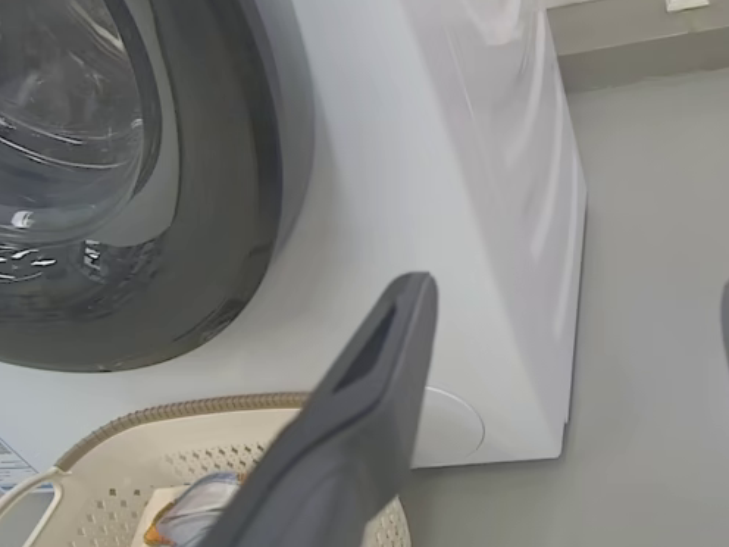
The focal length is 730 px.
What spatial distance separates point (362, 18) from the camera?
1.329ft

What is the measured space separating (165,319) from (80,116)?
0.527 ft

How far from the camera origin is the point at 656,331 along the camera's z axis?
0.706 m

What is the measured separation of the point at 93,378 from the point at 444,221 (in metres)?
0.363

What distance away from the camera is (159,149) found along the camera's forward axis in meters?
0.470

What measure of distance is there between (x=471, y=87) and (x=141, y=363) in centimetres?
31.0

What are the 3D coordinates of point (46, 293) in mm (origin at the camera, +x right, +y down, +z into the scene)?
(-216, 12, 576)

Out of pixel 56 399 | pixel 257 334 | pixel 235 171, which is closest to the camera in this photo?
pixel 235 171

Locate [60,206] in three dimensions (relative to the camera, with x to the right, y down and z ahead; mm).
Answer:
(-217, -51, 602)

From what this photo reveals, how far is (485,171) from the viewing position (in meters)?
0.495

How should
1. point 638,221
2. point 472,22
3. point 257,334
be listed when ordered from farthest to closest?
point 638,221, point 257,334, point 472,22

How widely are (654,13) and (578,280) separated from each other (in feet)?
2.119

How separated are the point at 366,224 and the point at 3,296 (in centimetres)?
27.5

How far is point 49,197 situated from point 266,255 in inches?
8.97

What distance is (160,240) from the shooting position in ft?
1.659

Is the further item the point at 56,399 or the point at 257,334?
the point at 56,399

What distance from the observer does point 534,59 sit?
66.9 centimetres

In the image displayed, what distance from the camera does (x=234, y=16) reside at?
14.54 inches

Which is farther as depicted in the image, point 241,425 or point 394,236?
point 241,425

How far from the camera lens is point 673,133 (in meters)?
0.992

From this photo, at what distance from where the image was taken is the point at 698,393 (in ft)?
2.051

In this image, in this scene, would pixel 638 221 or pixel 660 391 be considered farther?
pixel 638 221

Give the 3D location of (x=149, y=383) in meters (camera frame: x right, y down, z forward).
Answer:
(-0.173, 0.090, 0.671)
